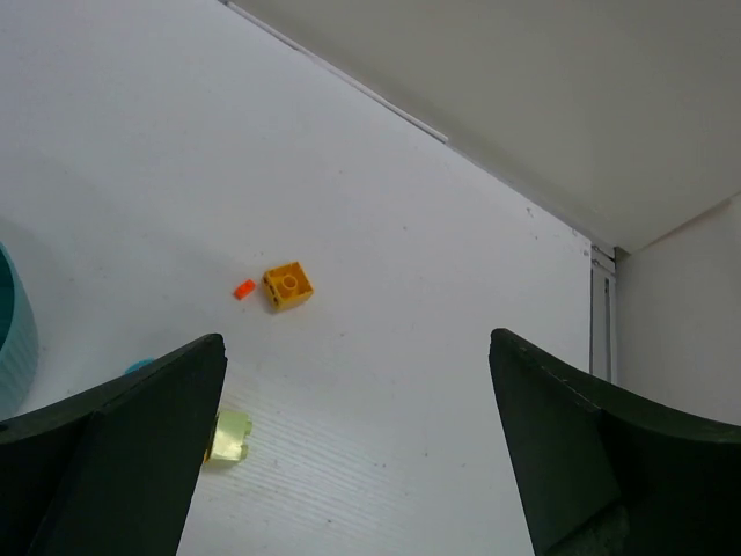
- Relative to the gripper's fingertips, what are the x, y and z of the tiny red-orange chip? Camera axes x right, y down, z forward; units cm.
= [-10.0, -1.2, 22.4]
